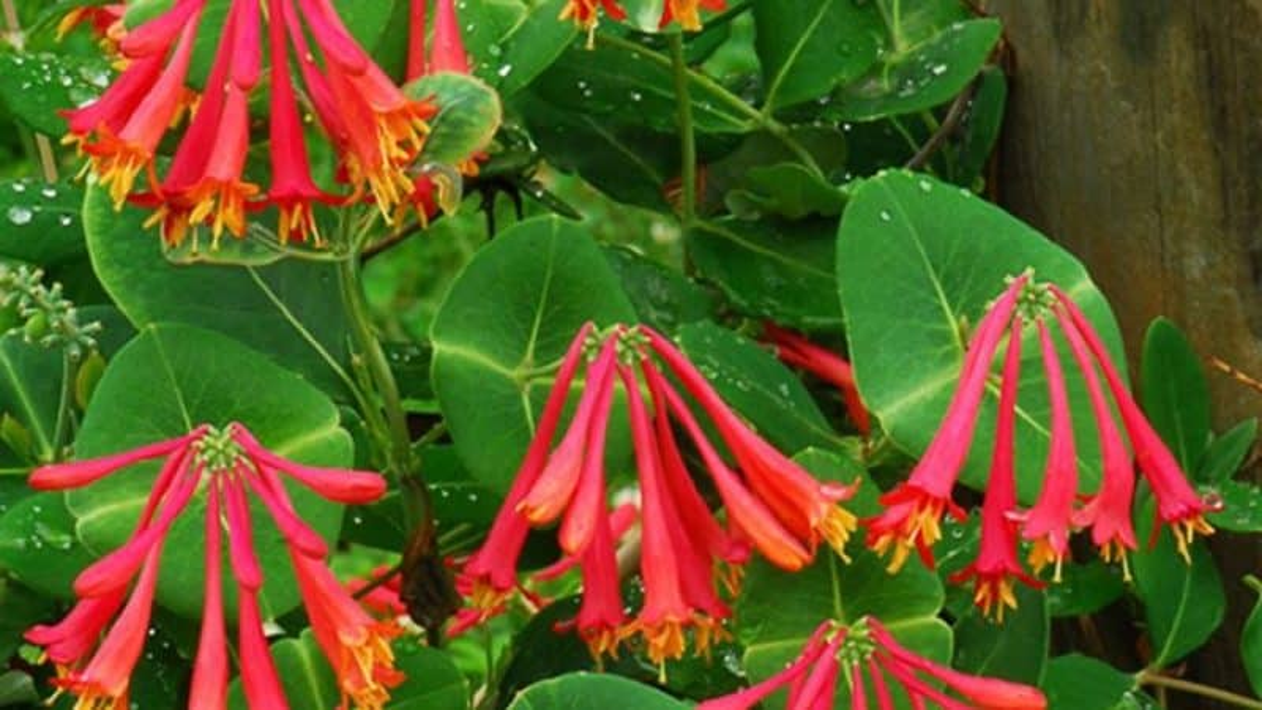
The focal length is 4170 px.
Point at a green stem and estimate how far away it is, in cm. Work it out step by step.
Location: (388, 398)
Edge pixels: (344, 262), (423, 524)
Size in the image = sqrt((423 - 344)^2 + (524 - 262)^2) = 274 px
Real size: about 4.1 cm
Depth = focal length * real size / size in the image = 4170 * 4.1 / 274 = 62.4 cm
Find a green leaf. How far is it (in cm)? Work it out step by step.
Location: (940, 302)
Edge pixels: (868, 182), (1086, 488)
Size in the image = sqrt((1086 - 868)^2 + (488 - 182)^2) = 376 px
Real size: about 5.6 cm
Depth = focal length * real size / size in the image = 4170 * 5.6 / 376 = 62.1 cm
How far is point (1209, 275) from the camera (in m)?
0.69
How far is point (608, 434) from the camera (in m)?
0.60
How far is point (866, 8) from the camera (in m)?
0.70
